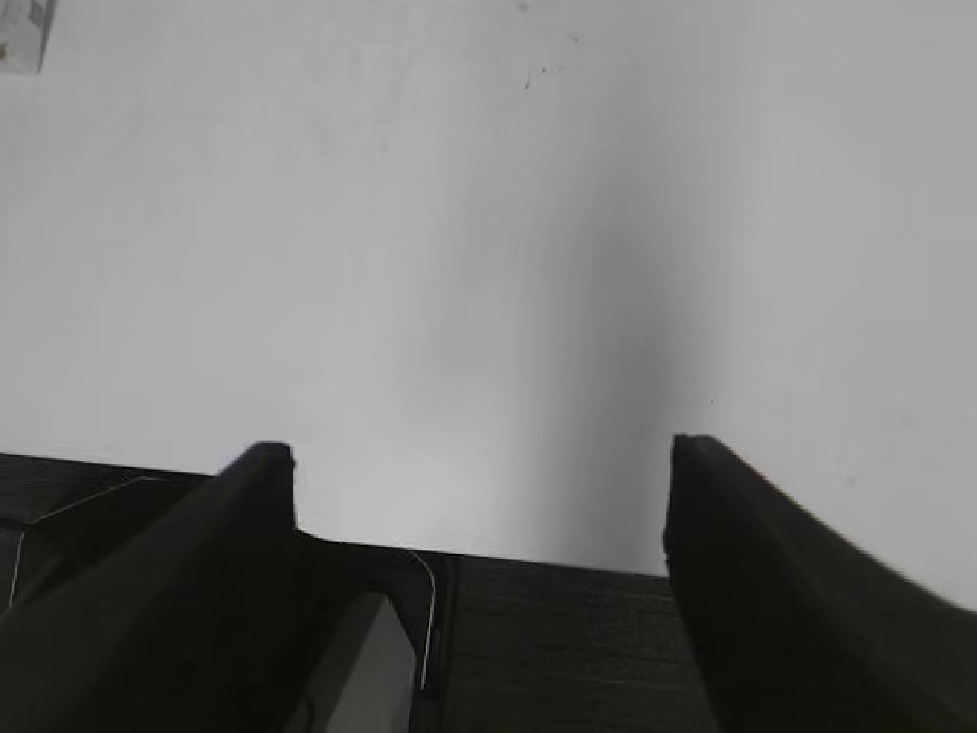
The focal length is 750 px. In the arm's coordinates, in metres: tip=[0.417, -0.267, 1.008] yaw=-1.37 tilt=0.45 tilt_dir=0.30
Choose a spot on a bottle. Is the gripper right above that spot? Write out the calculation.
Bottle: at (23, 37)
Spot straight below the gripper: (500, 404)
Gap right in the image: about -0.215 m
Gap up in the image: about 0.170 m
Image right, in the arm's axes = (cos(yaw), sin(yaw)) = (cos(-1.37), sin(-1.37)) = (0.199, -0.980)
Image up, in the arm's axes = (-sin(yaw), cos(yaw)) = (0.980, 0.199)
Move = gap right * image right + gap up * image up = -0.215 * (0.199, -0.980) + 0.170 * (0.980, 0.199) = (0.124, 0.245) m
Goal = tip + move = (0.417, -0.267) + (0.124, 0.245) = (0.541, -0.022) m
Length of the move = sqrt(0.124^2 + 0.245^2) = 0.275 m
Lined up (within 0.02 m)? 0.275 >= 0.02, so no
